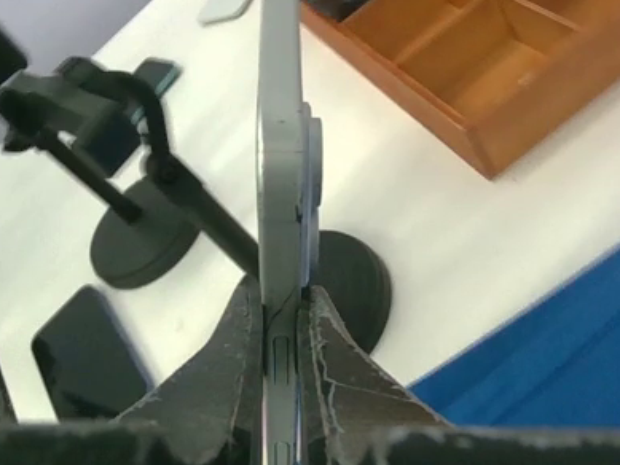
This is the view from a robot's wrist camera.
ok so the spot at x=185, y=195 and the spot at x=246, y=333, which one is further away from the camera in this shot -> Looks like the spot at x=185, y=195.
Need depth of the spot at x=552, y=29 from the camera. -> The camera is 16.4 inches from the spot at x=552, y=29.
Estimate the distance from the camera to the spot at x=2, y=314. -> About 24.1 inches from the camera.
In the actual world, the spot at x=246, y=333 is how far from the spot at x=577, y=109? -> Around 14.2 inches, point to point.
